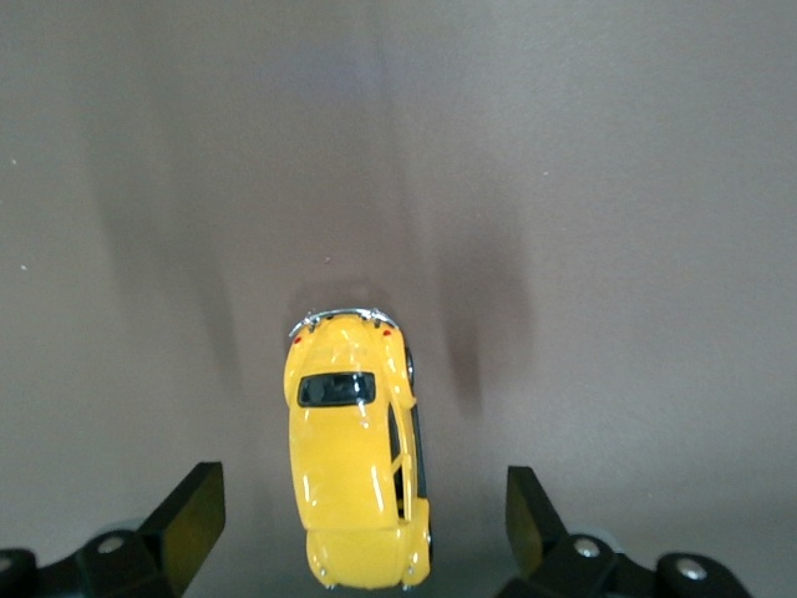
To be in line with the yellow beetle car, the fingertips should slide 0.4 centimeters to the left.
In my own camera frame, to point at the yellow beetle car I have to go up.
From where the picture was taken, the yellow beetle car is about 15.6 centimeters away.
